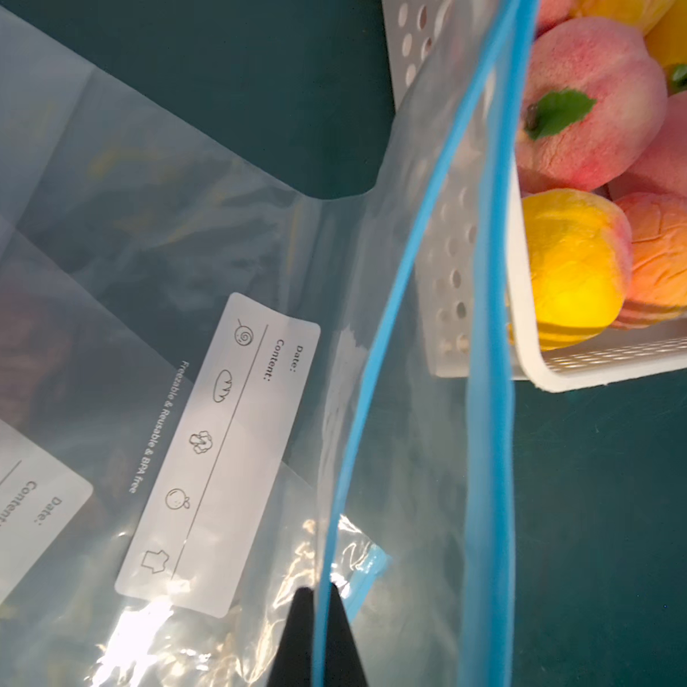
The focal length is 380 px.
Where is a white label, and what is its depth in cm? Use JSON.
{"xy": [218, 445], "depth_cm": 18.3}
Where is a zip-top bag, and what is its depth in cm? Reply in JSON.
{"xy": [189, 249], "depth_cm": 18.2}
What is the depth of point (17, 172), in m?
0.16
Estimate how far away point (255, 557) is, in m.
0.19
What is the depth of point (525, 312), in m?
0.14
